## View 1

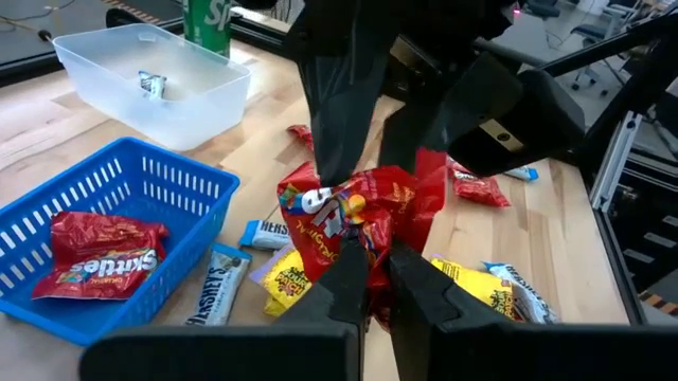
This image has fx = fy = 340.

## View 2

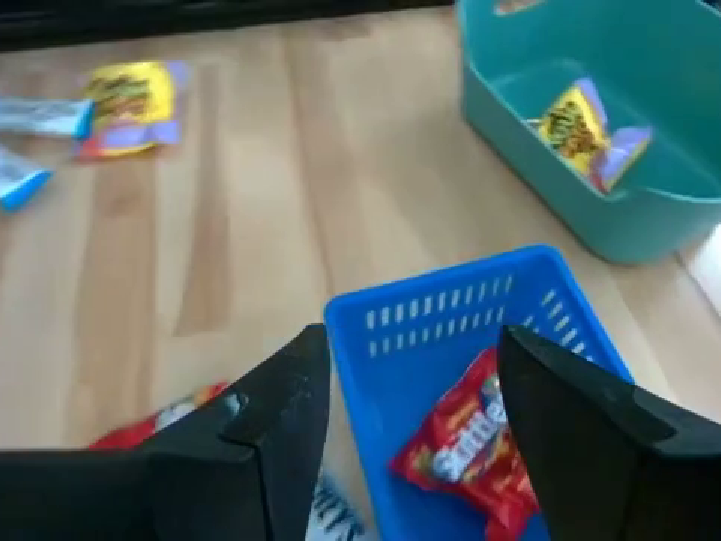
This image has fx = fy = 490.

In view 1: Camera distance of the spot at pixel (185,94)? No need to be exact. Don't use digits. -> Eighteen inches
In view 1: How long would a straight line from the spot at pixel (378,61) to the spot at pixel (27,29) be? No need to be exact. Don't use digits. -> One hundred twenty-four inches
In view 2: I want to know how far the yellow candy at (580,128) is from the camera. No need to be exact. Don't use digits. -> Twelve inches
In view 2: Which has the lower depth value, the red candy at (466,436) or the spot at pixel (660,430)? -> The spot at pixel (660,430)
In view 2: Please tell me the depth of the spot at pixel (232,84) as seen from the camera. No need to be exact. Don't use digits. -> Fifteen inches
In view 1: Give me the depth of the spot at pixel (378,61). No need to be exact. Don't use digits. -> Five inches
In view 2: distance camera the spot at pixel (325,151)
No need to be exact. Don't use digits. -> Thirteen inches
